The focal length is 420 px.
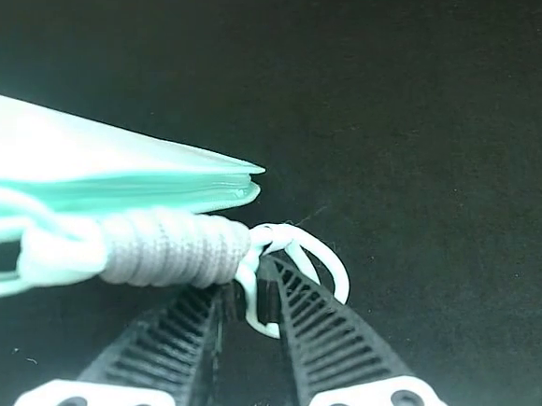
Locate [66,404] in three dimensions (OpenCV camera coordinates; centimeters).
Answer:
(-3.5, 3.5, 7.4)

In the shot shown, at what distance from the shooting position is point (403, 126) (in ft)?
0.879

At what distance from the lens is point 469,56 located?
0.275 meters

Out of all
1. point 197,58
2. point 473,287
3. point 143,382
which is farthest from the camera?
point 197,58

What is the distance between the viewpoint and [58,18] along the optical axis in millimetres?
343

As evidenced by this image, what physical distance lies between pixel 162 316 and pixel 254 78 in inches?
8.93

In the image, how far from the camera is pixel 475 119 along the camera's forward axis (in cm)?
26.1

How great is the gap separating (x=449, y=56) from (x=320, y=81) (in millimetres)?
86

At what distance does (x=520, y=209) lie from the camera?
24.1 cm

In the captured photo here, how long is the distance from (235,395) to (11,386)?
142 mm

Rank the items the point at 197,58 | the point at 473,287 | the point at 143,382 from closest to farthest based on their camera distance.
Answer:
the point at 143,382, the point at 473,287, the point at 197,58

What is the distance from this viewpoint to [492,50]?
0.895 ft

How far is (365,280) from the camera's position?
0.802 ft

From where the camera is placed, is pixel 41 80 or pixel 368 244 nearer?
pixel 368 244

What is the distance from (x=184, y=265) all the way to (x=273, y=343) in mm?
149

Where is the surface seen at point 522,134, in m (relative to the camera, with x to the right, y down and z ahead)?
(0.153, -0.041, 0.253)

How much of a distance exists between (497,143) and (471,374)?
136 millimetres

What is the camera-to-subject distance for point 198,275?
11.4cm

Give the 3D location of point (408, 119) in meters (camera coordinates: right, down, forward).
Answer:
(0.088, -0.053, 0.269)

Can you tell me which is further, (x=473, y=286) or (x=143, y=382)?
(x=473, y=286)

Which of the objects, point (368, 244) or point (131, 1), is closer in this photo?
point (368, 244)

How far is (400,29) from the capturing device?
0.289 meters

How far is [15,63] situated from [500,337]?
1.274 ft
